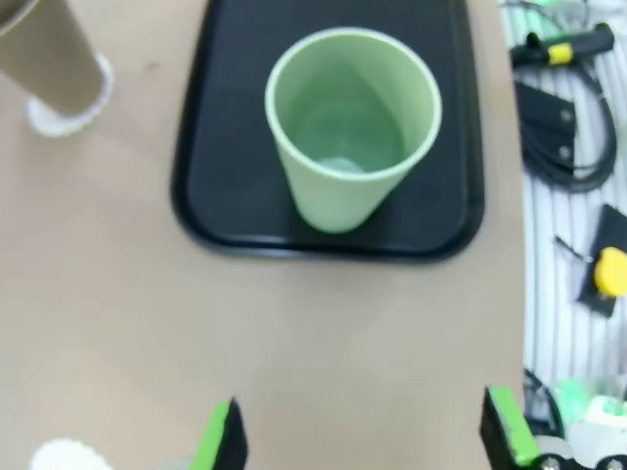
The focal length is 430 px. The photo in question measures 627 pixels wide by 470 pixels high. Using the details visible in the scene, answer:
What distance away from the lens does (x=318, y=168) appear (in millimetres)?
194

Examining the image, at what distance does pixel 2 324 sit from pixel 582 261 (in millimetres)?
672

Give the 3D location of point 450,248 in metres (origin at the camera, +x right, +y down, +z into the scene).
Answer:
(0.111, 0.011, 0.343)

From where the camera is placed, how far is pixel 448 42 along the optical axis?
39.7 centimetres

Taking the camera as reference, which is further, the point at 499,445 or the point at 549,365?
the point at 549,365

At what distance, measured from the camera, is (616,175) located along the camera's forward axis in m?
0.534

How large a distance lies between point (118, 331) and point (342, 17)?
0.357 m

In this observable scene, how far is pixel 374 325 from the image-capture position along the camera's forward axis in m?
0.340

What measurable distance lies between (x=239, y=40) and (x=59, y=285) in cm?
28.0

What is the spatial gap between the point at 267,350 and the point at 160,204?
0.152m

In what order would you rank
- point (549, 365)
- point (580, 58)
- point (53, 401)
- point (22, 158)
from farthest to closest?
1. point (580, 58)
2. point (549, 365)
3. point (22, 158)
4. point (53, 401)

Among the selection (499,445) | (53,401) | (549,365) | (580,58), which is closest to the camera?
(499,445)

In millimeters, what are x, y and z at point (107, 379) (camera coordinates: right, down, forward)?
(-174, 118, 324)

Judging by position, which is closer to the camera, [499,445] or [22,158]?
[499,445]

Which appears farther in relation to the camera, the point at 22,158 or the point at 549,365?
the point at 549,365

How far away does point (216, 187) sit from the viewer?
1.176 feet

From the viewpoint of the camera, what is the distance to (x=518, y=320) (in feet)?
1.122

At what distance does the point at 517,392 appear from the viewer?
0.329 m

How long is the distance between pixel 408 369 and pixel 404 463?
79 mm

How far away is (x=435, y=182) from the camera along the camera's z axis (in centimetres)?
36.4

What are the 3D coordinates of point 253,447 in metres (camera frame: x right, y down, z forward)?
(-0.049, 0.168, 0.317)

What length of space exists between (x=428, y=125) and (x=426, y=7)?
275 mm

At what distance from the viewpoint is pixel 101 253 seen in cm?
34.6
